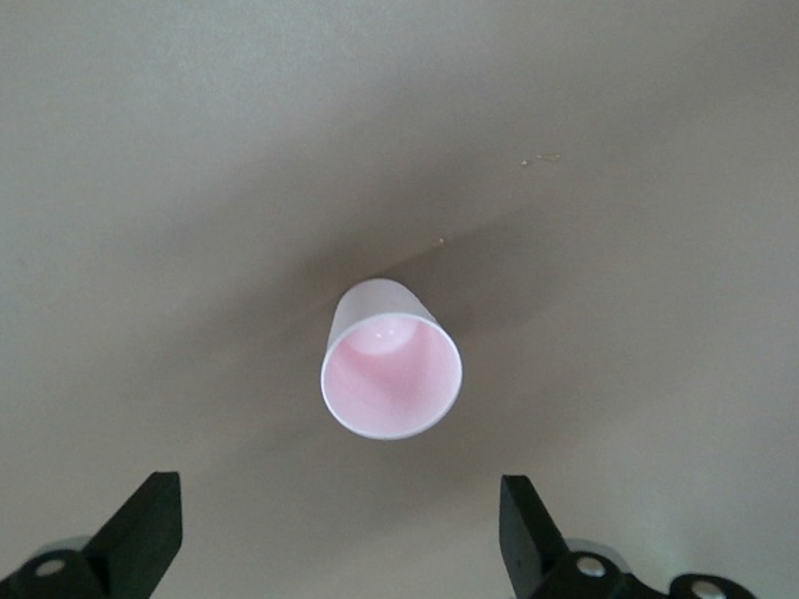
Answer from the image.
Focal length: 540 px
left/right shift for the pink cup (cm; use signs: + is right) = +2
camera range to the pink cup (cm) = 36
